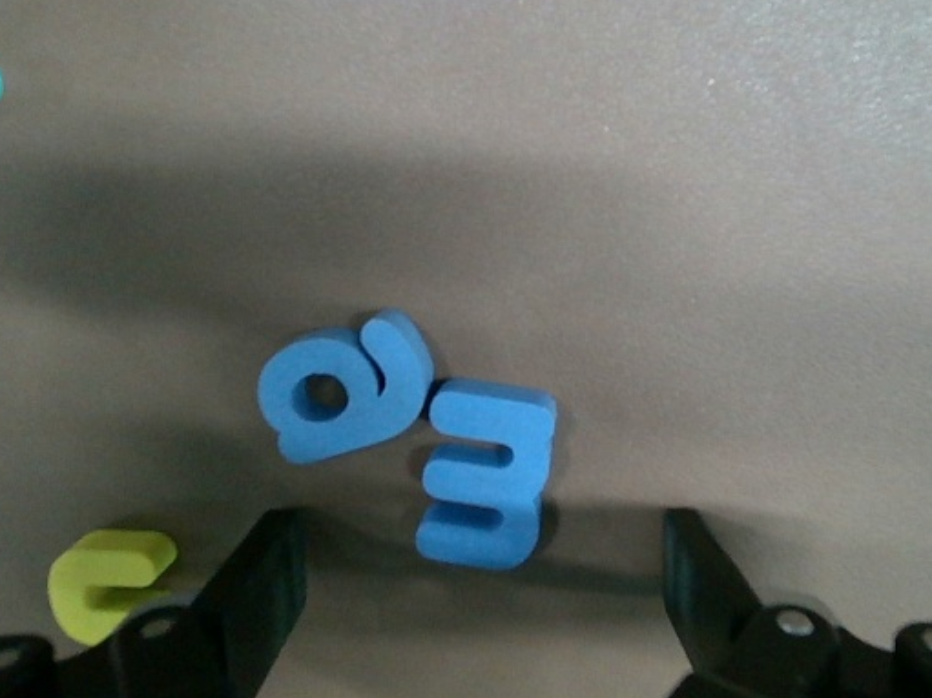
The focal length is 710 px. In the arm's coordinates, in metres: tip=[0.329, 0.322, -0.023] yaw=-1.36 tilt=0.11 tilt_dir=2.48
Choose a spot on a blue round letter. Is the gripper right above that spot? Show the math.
Blue round letter: pixel (345, 383)
Going straight down, the gripper lands at: (484, 525)
Offset right in the image ~ -0.022 m
Offset up in the image ~ 0.044 m
Image right, in the arm's axes = (cos(yaw), sin(yaw)) = (cos(-1.36), sin(-1.36)) = (0.209, -0.978)
Image up, in the arm's axes = (-sin(yaw), cos(yaw)) = (0.978, 0.209)
Move = offset right * image right + offset up * image up = -0.022 * (0.209, -0.978) + 0.044 * (0.978, 0.209) = (0.038, 0.031) m
Target = tip + move = (0.329, 0.322) + (0.038, 0.031) = (0.367, 0.353) m
Distance to move = sqrt(0.038**2 + 0.031**2) = 0.049 m
Lined up (within 0.02 m)? 0.049 >= 0.02, so no
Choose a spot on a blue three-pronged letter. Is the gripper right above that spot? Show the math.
Blue three-pronged letter: pixel (480, 476)
Going straight down, the gripper lands at: (484, 525)
Offset right in the image ~ 0.003 m
Offset up in the image ~ 0.024 m
Image right, in the arm's axes = (cos(yaw), sin(yaw)) = (cos(-1.36), sin(-1.36)) = (0.209, -0.978)
Image up, in the arm's axes = (-sin(yaw), cos(yaw)) = (0.978, 0.209)
Move = offset right * image right + offset up * image up = 0.003 * (0.209, -0.978) + 0.024 * (0.978, 0.209) = (0.024, 0.002) m
Target = tip + move = (0.329, 0.322) + (0.024, 0.002) = (0.353, 0.324) m
Distance to move = sqrt(0.024**2 + 0.002**2) = 0.024 m
Lined up (within 0.02 m)? 0.024 >= 0.02, so no
